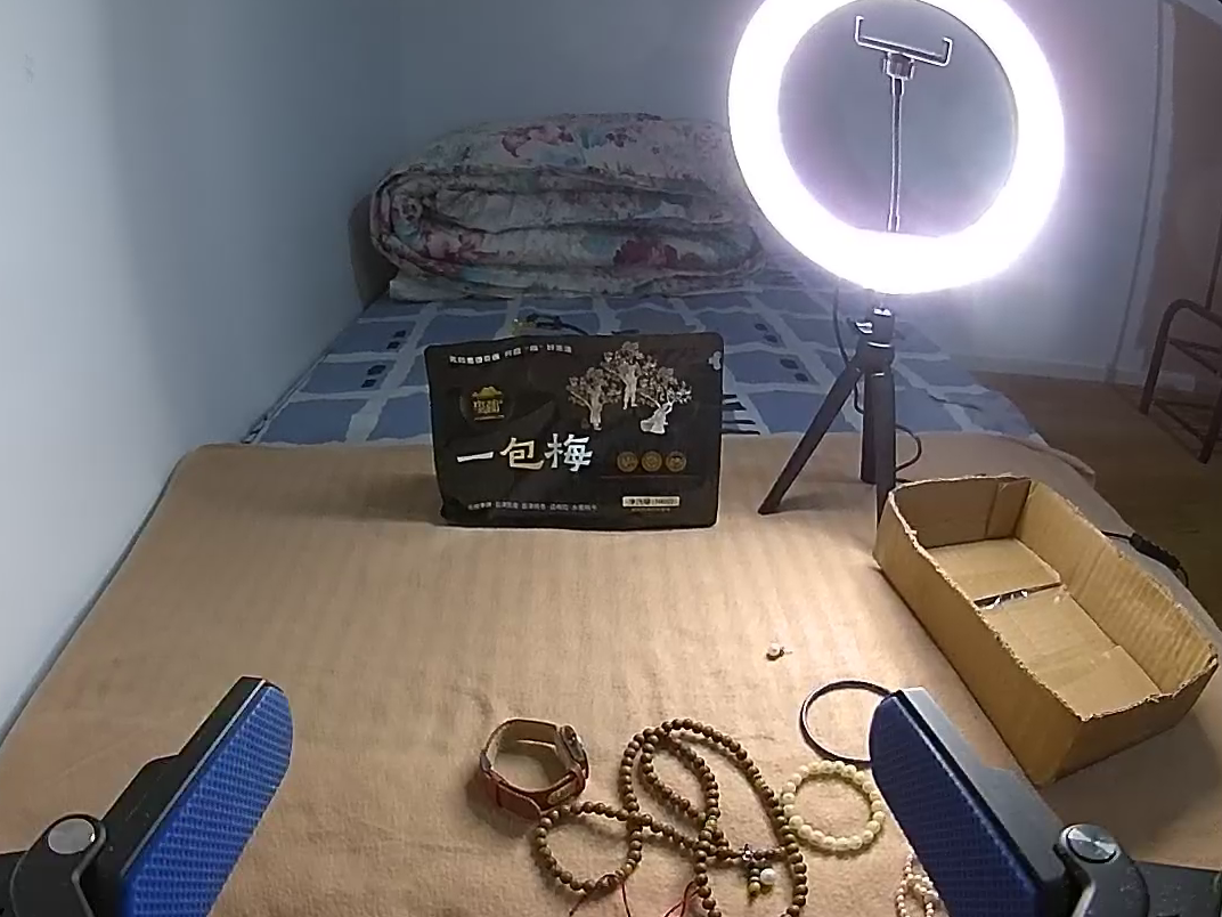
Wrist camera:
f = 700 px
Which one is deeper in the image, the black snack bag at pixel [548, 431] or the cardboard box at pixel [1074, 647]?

The black snack bag

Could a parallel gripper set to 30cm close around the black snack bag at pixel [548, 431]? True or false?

True

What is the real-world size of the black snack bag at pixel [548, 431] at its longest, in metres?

Approx. 0.235m

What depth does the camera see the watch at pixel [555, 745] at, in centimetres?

Approx. 38.8cm

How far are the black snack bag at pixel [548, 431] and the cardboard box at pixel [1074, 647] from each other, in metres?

Approx. 0.455m

